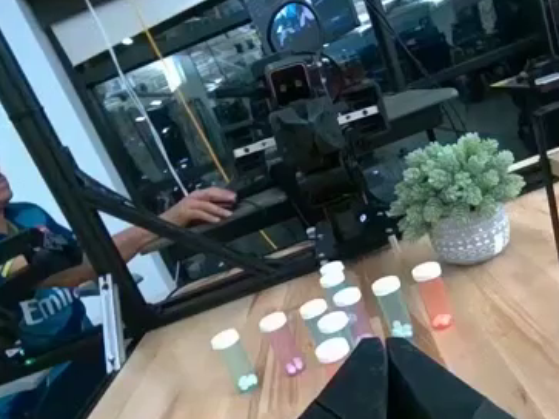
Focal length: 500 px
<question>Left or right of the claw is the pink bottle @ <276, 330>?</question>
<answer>Easy: left.</answer>
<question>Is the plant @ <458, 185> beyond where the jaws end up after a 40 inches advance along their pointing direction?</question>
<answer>No</answer>
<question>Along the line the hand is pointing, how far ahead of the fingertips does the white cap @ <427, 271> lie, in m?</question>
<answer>0.340 metres more.</answer>
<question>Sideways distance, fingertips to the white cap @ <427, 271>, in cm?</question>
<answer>Approximately 6.7 centimetres right.</answer>
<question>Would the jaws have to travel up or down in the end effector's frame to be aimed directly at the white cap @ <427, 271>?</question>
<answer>Move the gripper down.</answer>
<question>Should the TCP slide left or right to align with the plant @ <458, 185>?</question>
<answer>My answer: right.</answer>
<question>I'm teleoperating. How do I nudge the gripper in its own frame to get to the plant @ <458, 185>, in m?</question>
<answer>Shift 0.110 metres right, 0.045 metres down and 0.430 metres forward.</answer>
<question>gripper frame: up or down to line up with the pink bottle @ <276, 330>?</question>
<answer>Move down.</answer>
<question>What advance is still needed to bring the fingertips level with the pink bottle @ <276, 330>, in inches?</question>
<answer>About 13.1 inches, forward only.</answer>
